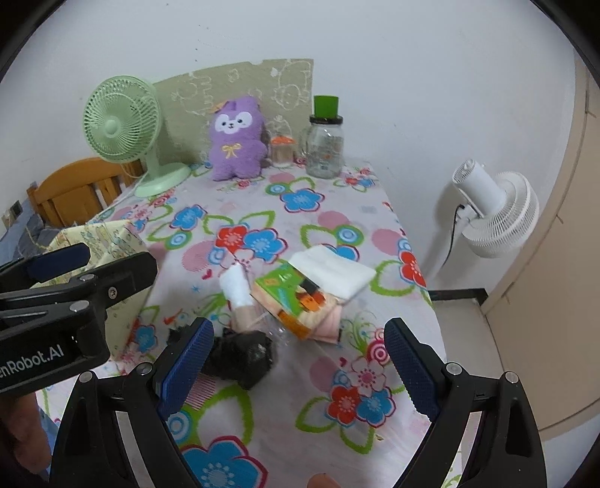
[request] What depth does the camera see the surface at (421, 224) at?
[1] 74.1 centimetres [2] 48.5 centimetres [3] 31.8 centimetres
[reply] [1]
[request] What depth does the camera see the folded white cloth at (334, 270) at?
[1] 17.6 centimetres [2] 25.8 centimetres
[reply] [2]
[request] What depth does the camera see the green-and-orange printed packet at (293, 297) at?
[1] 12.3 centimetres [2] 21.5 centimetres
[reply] [2]
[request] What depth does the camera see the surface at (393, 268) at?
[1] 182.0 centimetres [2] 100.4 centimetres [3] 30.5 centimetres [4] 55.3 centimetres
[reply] [3]
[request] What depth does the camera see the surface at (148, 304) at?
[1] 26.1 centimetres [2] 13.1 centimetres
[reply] [1]
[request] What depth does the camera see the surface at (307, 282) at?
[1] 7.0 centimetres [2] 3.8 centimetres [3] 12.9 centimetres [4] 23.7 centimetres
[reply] [4]
